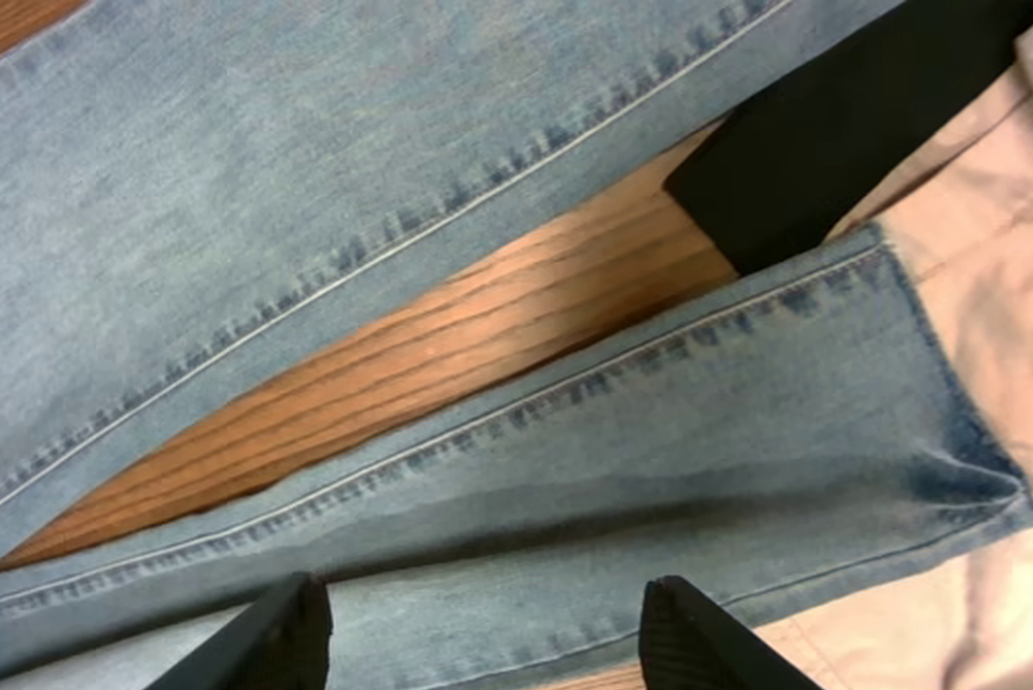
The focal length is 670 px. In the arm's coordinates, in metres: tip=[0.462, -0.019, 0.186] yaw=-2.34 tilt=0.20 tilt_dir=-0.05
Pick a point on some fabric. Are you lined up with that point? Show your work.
Fabric: at (995, 658)
Spot straight below the gripper: (548, 325)
Offset right in the picture ≈ 0.185 m
Offset up in the picture ≈ -0.127 m
Picture right, in the arm's axes = (cos(yaw), sin(yaw)) = (cos(-2.34), sin(-2.34)) = (-0.696, -0.718)
Picture up, in the arm's axes = (-sin(yaw), cos(yaw)) = (0.718, -0.696)
Move = offset right · picture right + offset up · picture up = 0.185 · (-0.696, -0.718) + (-0.127) · (0.718, -0.696) = (-0.220, -0.044) m
Target = tip + move = (0.462, -0.019) + (-0.220, -0.044) = (0.242, -0.063) m
Length of the move = √((-0.220)² + (-0.044)²) = 0.224 m
Lined up (within 0.02 m)? 0.224 ≥ 0.02, so no
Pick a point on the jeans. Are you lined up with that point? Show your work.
Jeans: at (755, 451)
Spot straight below the gripper: (548, 325)
Offset right in the picture ≈ 0.086 m
Offset up in the picture ≈ -0.047 m
Picture right, in the arm's axes = (cos(yaw), sin(yaw)) = (cos(-2.34), sin(-2.34)) = (-0.696, -0.718)
Picture up, in the arm's axes = (-sin(yaw), cos(yaw)) = (0.718, -0.696)
Move = offset right · picture right + offset up · picture up = 0.086 · (-0.696, -0.718) + (-0.047) · (0.718, -0.696) = (-0.094, -0.029) m
Target = tip + move = (0.462, -0.019) + (-0.094, -0.029) = (0.368, -0.048) m
Length of the move = √((-0.094)² + (-0.029)²) = 0.098 m
Lined up (within 0.02 m)? 0.098 ≥ 0.02, so no
